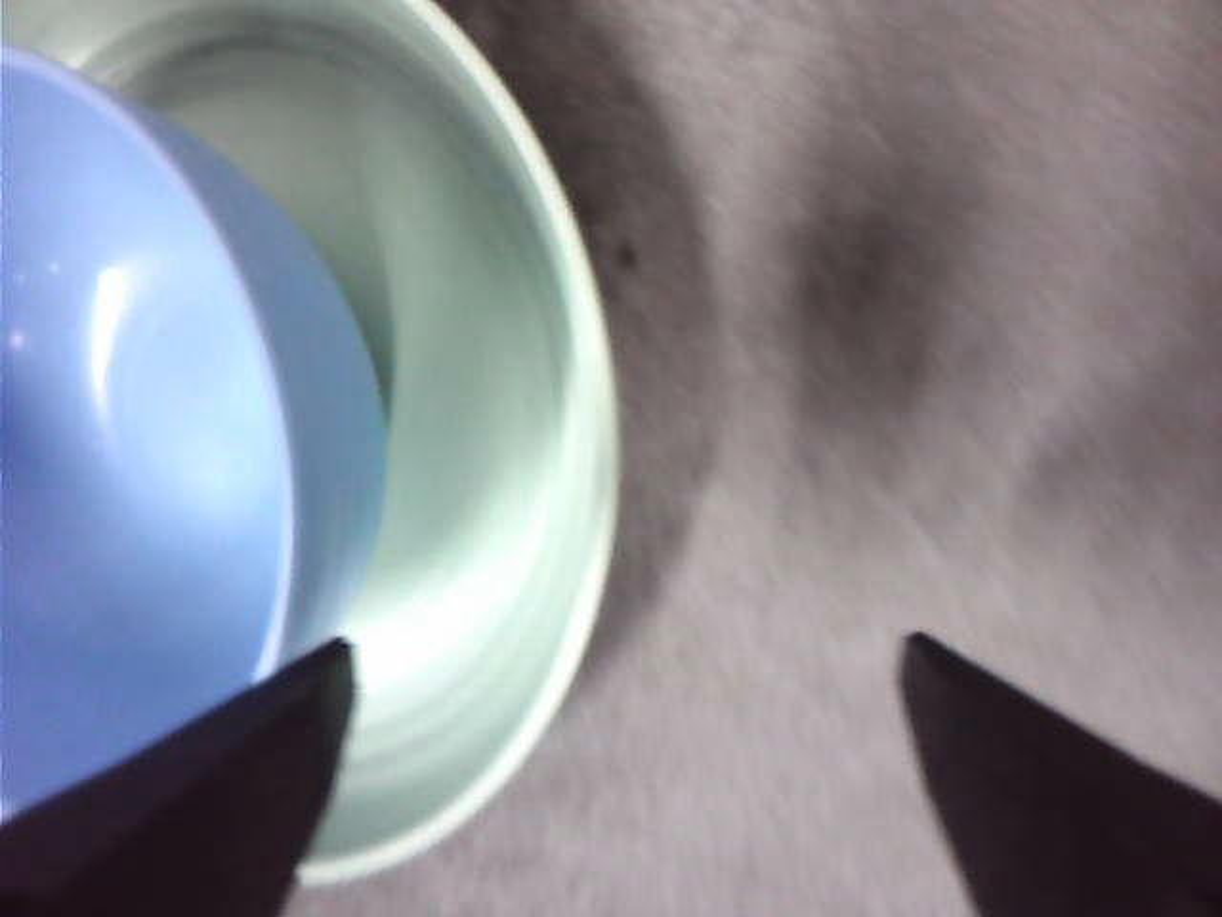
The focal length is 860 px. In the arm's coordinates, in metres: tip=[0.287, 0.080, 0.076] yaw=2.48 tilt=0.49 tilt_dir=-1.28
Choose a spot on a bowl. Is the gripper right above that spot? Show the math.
Bowl: pixel (115, 438)
Where the gripper would land: (733, 584)
Gap right in the image ~ -0.144 m
Gap up in the image ~ 0.024 m
Image right, in the arm's axes = (cos(yaw), sin(yaw)) = (cos(2.48), sin(2.48)) = (-0.789, 0.614)
Image up, in the arm's axes = (-sin(yaw), cos(yaw)) = (-0.614, -0.789)
Move = gap right * image right + gap up * image up = -0.144 * (-0.789, 0.614) + 0.024 * (-0.614, -0.789) = (0.099, -0.107) m
New position = tip + move = (0.287, 0.080) + (0.099, -0.107) = (0.386, -0.027) m
Length of the move = sqrt(0.099**2 + (-0.107)**2) = 0.146 m
Lined up (within 0.02 m)? 0.146 >= 0.02, so no
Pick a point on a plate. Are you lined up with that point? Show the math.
Plate: pixel (478, 383)
Where the gripper would land: (733, 584)
Gap right in the image ~ -0.055 m
Gap up in the image ~ 0.038 m
Image right, in the arm's axes = (cos(yaw), sin(yaw)) = (cos(2.48), sin(2.48)) = (-0.789, 0.614)
Image up, in the arm's axes = (-sin(yaw), cos(yaw)) = (-0.614, -0.789)
Move = gap right * image right + gap up * image up = -0.055 * (-0.789, 0.614) + 0.038 * (-0.614, -0.789) = (0.020, -0.064) m
New position = tip + move = (0.287, 0.080) + (0.020, -0.064) = (0.307, 0.016) m
Length of the move = sqrt(0.020**2 + (-0.064)**2) = 0.067 m
Lined up (within 0.02 m)? 0.067 >= 0.02, so no
